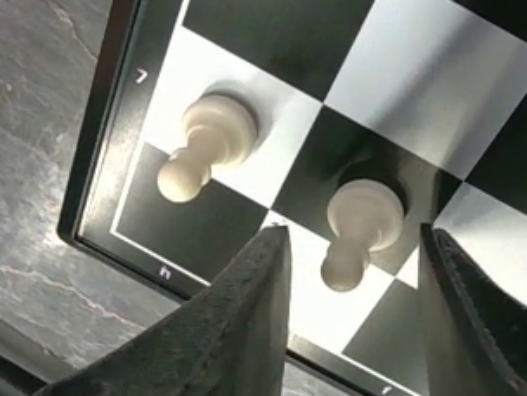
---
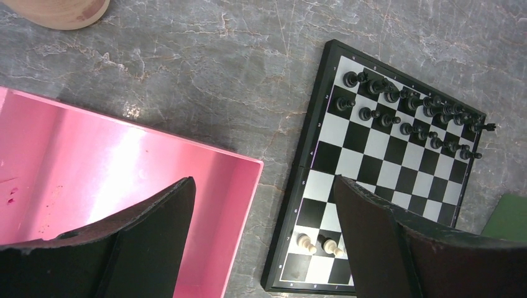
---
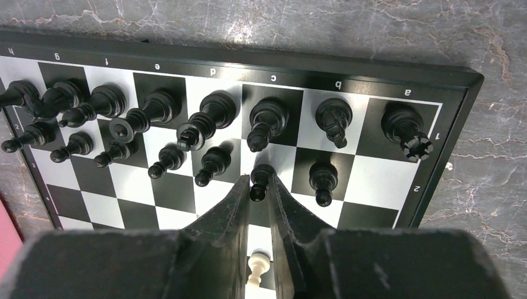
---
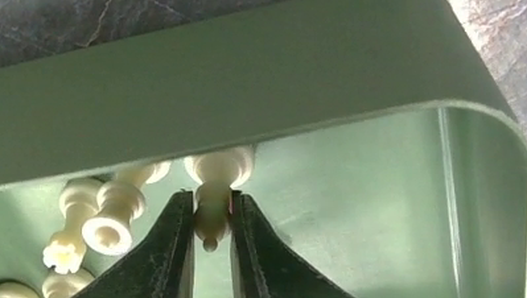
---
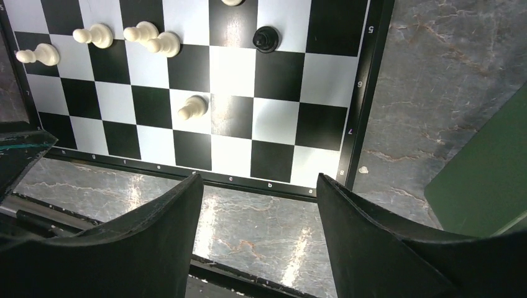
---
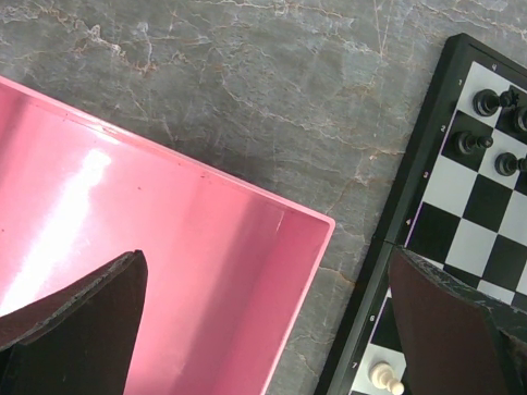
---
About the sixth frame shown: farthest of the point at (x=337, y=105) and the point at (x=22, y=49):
point at (x=337, y=105)
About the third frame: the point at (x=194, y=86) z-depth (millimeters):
144
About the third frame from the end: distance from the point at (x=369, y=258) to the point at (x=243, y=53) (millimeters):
98
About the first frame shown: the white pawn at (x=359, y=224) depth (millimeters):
149
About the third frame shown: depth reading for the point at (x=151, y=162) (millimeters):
174
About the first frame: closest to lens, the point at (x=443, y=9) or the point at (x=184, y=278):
point at (x=443, y=9)
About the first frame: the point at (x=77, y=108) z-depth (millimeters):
194
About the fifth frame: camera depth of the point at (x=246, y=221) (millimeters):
251
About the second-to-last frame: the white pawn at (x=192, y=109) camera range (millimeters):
189
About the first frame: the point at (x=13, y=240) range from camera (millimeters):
235
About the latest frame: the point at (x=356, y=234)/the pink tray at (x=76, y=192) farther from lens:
point at (x=356, y=234)
